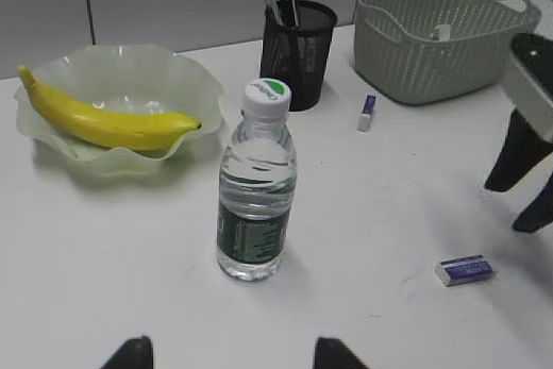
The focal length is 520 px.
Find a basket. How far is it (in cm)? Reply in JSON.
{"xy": [419, 62], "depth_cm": 59.8}
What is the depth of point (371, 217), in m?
0.513
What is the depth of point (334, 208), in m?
0.519
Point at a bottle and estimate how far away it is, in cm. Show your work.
Location: (258, 161)
Endpoints: (219, 178), (294, 181)
Apparent span = √((294 - 219)² + (181 - 178)²) = 75 px
Physical span ≈ 5.6 cm
Depth = focal length × physical span / apparent span = 520 × 5.6 / 75 = 38.8 cm
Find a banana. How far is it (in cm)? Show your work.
Location: (107, 129)
Endpoints: (28, 96), (175, 140)
Apparent span = √((175 - 28)² + (140 - 96)²) = 153 px
Physical span ≈ 15.8 cm
Depth = focal length × physical span / apparent span = 520 × 15.8 / 153 = 53.7 cm
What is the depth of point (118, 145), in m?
0.548
